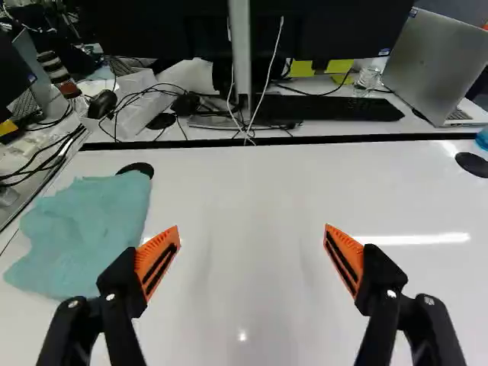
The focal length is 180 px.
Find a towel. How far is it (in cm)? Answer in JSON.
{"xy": [90, 229], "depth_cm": 31.2}
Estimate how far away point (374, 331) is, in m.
0.086
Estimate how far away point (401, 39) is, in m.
0.565
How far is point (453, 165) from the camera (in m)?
0.433
